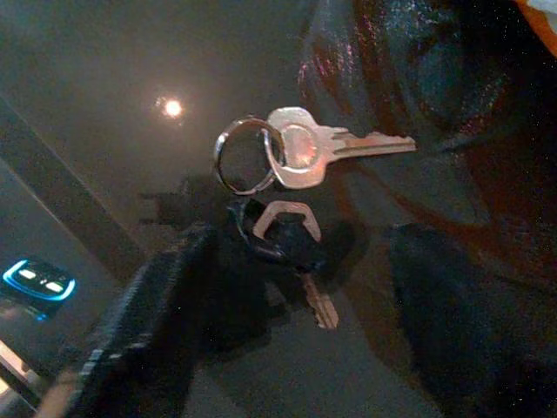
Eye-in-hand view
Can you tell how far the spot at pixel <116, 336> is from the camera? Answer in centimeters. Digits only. 6.0
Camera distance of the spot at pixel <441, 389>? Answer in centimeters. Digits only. 7.1
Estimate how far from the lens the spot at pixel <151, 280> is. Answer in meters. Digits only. 0.073
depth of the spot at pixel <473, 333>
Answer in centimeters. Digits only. 6.6
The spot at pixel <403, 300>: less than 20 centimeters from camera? Yes.
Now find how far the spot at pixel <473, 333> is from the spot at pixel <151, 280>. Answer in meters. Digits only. 0.064
